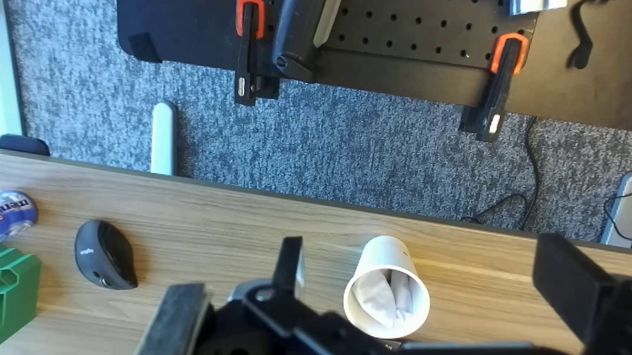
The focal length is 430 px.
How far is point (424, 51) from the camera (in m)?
0.441
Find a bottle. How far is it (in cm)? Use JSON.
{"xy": [6, 213], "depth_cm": 53.6}
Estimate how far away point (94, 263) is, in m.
0.551
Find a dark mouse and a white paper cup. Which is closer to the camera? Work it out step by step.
Dark mouse: pixel (104, 252), depth: about 54.5 cm
White paper cup: pixel (384, 255), depth: about 47.3 cm
Compare the depths: 47.3 < 54.5
Answer: white paper cup
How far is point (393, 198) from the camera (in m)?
1.267
